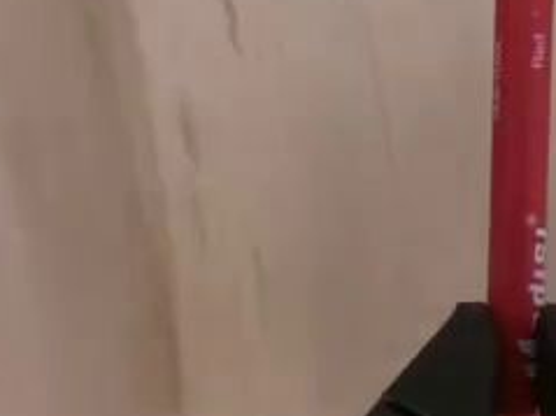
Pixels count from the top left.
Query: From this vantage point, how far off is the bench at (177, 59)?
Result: 13.2cm
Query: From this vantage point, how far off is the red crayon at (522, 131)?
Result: 9.5cm
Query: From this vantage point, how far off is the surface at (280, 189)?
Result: 13.1cm
